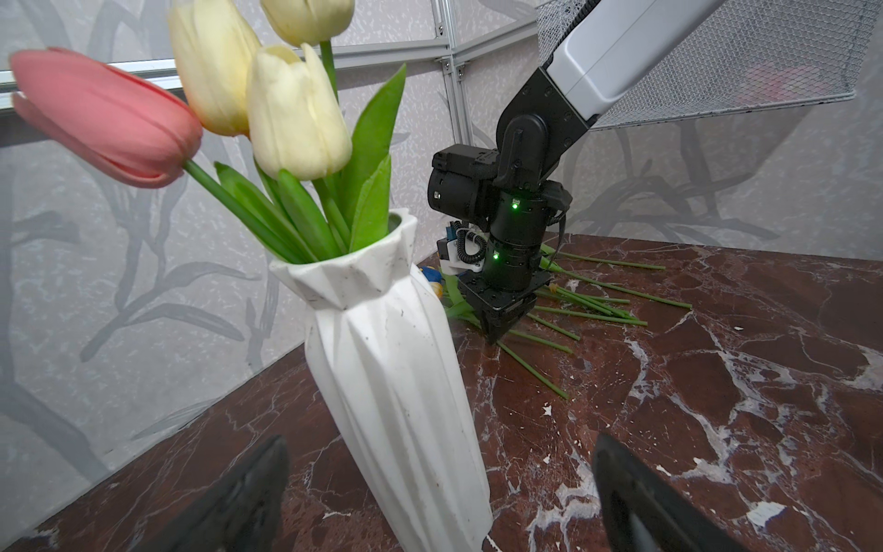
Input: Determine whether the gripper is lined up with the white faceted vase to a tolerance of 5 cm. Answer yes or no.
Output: yes
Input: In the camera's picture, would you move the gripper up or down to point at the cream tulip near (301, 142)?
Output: up
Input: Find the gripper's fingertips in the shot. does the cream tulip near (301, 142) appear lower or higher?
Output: higher
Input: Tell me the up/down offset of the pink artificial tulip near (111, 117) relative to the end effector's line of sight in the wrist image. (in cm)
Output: up by 8.5 cm
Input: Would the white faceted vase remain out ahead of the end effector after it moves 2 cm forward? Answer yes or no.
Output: yes
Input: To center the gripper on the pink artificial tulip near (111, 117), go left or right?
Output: left
